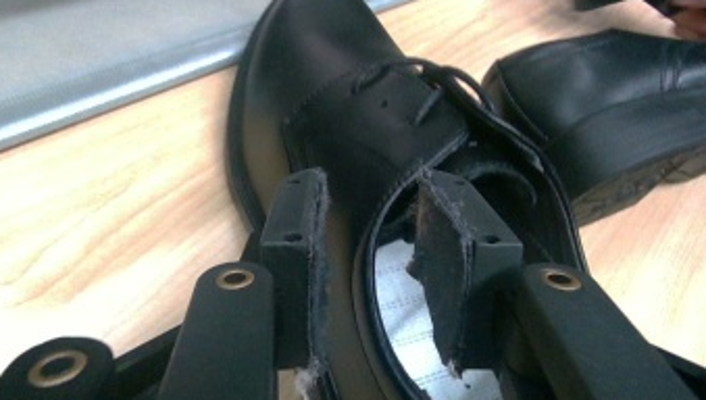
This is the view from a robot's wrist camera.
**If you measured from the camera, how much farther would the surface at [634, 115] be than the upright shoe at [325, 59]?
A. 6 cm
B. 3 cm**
B

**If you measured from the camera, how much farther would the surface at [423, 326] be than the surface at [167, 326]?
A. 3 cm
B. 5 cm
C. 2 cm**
A

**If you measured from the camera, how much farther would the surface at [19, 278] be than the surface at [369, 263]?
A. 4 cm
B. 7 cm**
B

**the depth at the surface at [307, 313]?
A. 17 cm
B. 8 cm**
B

